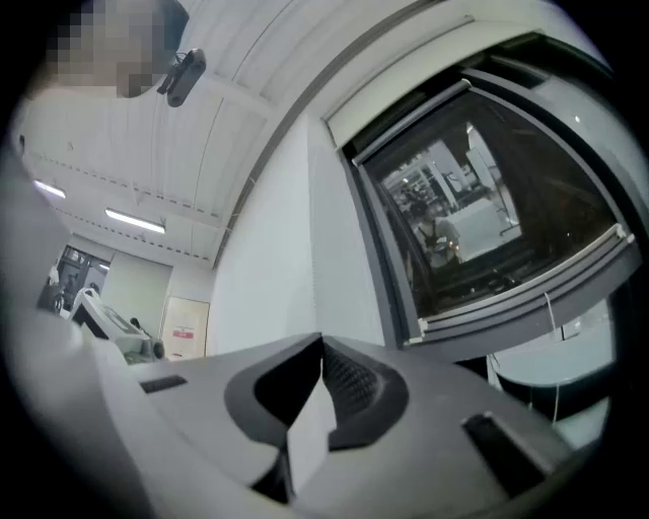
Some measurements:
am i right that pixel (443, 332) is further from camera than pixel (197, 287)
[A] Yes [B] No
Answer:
B
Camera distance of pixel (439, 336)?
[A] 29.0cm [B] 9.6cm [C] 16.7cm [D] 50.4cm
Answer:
A
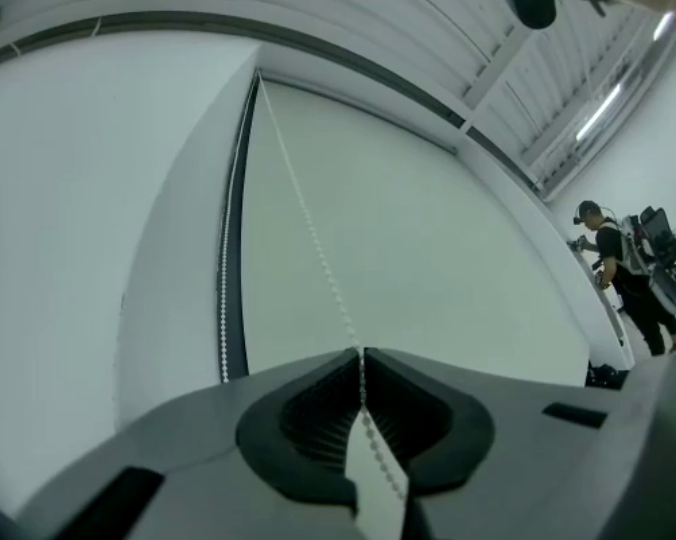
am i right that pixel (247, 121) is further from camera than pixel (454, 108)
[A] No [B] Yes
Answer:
A
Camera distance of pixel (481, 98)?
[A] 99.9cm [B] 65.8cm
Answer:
A
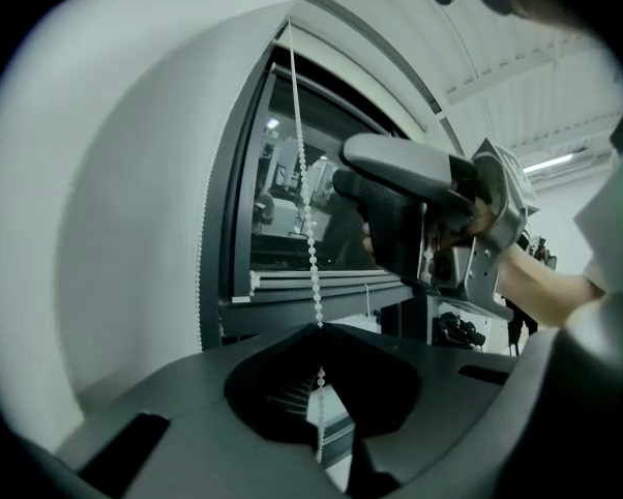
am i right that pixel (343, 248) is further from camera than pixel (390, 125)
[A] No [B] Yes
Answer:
A
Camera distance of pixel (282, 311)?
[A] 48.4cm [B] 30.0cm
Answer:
B
